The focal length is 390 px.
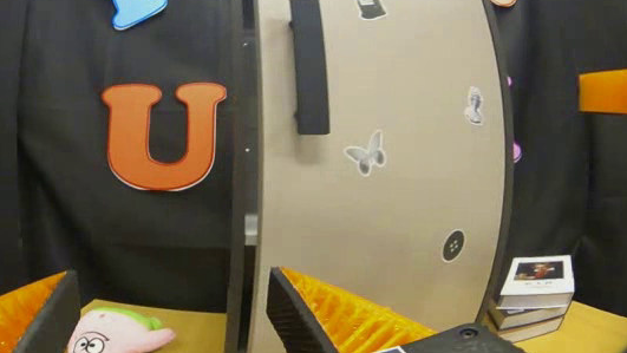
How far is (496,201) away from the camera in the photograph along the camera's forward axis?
465 mm

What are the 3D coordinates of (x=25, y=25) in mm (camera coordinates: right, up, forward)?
(-763, 451, 722)

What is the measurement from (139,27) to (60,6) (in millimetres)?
268

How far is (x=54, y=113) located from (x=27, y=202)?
10.91 inches

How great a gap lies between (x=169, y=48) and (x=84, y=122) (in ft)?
0.984

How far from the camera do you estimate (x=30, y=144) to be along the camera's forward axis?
2.426 feet

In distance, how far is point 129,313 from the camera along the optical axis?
0.557 meters

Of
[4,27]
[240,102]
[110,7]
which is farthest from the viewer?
[110,7]

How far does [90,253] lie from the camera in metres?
0.791

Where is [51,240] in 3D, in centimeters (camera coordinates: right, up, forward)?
(-63.3, -21.9, 78.3)

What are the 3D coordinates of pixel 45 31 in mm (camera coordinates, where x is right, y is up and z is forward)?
(-700, 429, 747)

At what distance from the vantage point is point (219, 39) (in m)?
0.847

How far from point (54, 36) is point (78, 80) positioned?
0.178m

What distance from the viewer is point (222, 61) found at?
842mm

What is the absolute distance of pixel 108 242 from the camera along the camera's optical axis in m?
0.791

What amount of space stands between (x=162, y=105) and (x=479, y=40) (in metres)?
0.689

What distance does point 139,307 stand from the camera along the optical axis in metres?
0.808

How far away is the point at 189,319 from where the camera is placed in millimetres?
783

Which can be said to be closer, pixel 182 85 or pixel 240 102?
pixel 240 102

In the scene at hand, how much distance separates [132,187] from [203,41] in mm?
439

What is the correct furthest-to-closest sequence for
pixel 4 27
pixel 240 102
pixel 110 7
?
pixel 110 7, pixel 4 27, pixel 240 102

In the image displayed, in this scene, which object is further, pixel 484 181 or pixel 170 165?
pixel 170 165

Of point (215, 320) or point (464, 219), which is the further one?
point (215, 320)
